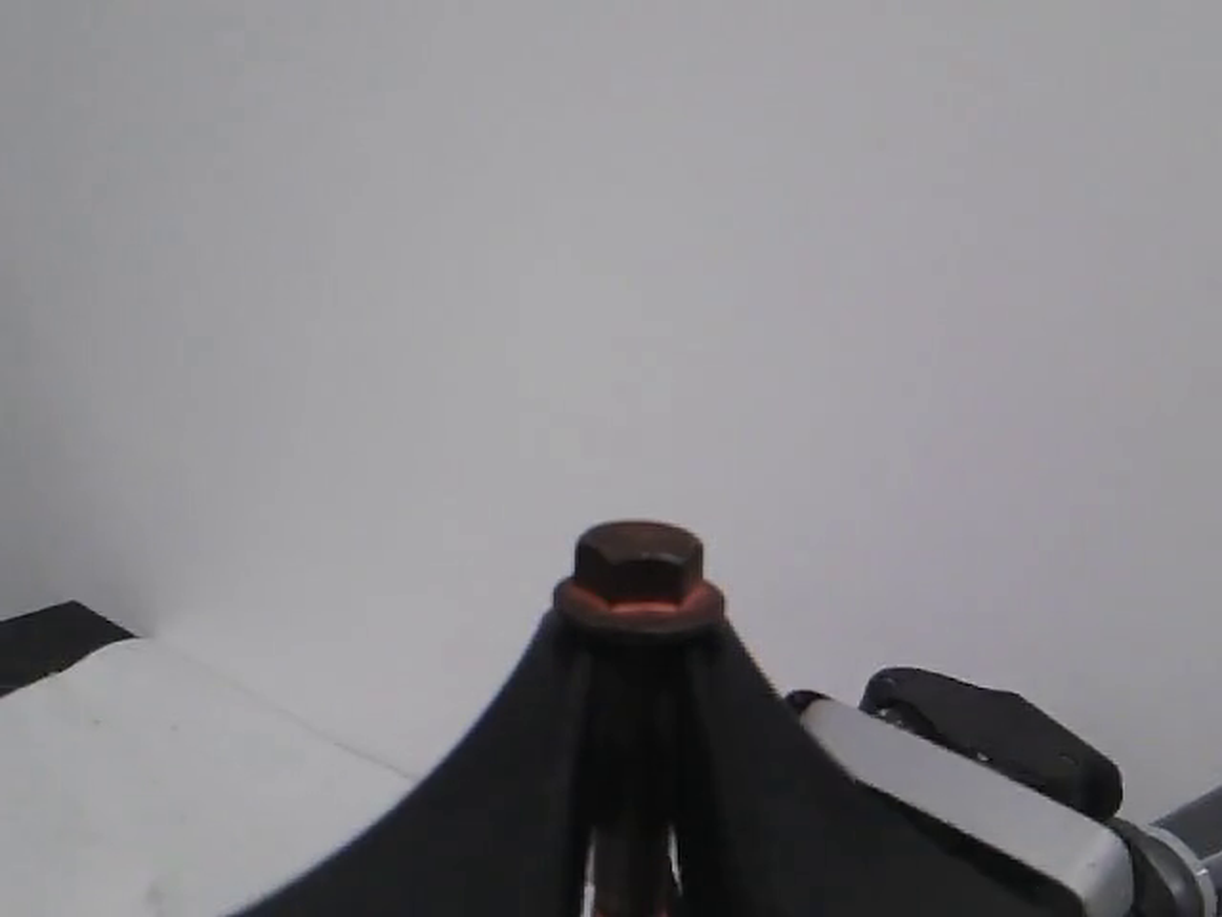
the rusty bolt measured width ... 1.5cm
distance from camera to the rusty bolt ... 10.4cm
